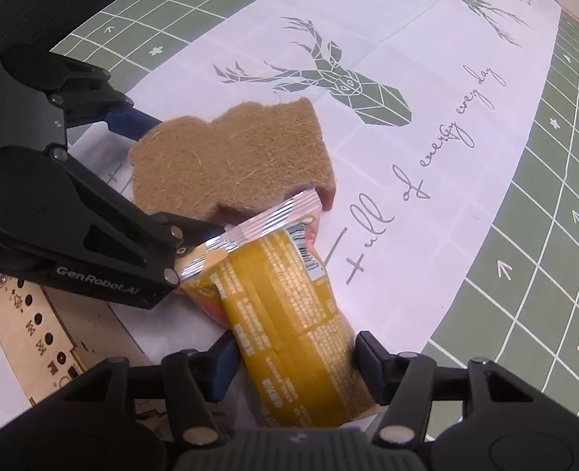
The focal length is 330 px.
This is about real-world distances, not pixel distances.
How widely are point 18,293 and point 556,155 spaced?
0.391 metres

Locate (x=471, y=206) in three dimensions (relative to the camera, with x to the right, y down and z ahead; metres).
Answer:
(0.124, -0.022, 0.205)

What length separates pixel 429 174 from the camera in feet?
0.699

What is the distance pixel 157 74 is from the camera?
25.0 cm

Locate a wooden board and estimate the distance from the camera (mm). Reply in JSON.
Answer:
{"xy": [32, 329], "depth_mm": 105}

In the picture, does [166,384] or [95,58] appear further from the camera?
[95,58]

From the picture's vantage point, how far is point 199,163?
17.7 cm

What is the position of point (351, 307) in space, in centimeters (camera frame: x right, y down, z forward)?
(3.4, 4.0, 18.2)

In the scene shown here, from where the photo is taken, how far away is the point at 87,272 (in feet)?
0.311

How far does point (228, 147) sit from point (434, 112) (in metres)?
0.164

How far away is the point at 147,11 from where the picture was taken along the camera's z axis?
292 mm

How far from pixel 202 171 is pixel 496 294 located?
0.194m

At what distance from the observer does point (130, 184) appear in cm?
21.1

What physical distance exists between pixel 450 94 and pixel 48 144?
280 millimetres

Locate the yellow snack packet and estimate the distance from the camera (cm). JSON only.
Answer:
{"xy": [291, 316], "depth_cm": 13.8}

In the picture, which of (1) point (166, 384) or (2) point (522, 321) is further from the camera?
(2) point (522, 321)

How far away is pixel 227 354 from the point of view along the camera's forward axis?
120 millimetres

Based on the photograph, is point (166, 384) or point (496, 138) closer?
point (166, 384)

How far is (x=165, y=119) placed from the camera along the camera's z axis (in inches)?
9.09
